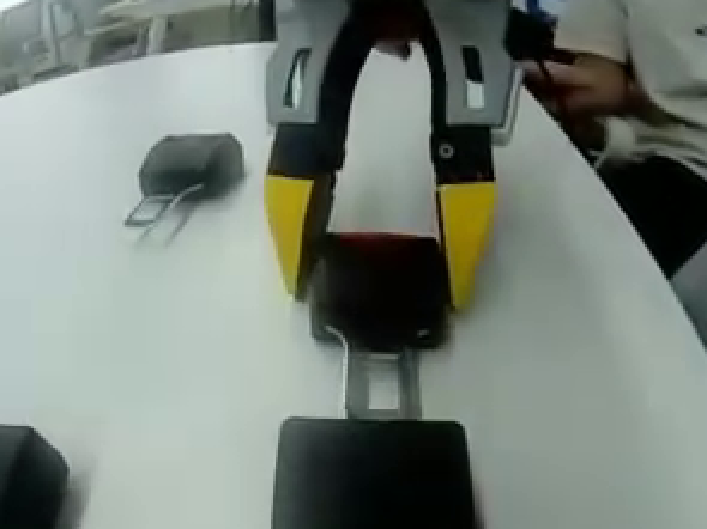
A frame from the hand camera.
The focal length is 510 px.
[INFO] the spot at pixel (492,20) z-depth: 18 cm.
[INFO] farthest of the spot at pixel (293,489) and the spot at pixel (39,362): The spot at pixel (39,362).
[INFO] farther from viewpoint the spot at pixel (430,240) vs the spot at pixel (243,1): The spot at pixel (243,1).
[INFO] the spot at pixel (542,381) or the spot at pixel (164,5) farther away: The spot at pixel (164,5).
